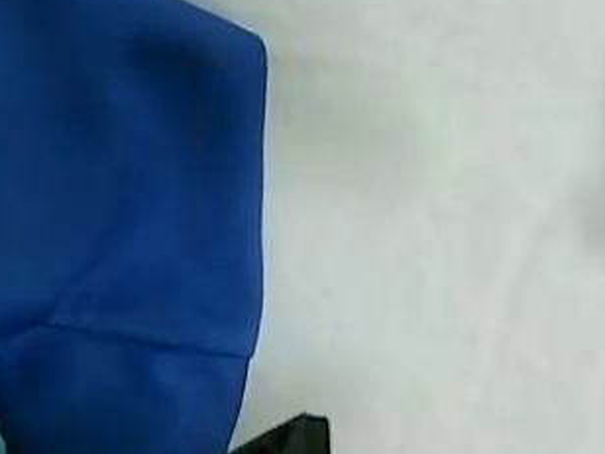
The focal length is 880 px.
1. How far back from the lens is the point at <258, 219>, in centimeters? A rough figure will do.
17 cm
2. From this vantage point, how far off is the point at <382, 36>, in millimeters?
164 mm
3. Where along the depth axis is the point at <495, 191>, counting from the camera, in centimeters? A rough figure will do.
17 cm
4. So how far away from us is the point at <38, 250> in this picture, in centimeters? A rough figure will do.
16 cm
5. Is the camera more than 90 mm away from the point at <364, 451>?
Yes
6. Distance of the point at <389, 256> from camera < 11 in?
Yes
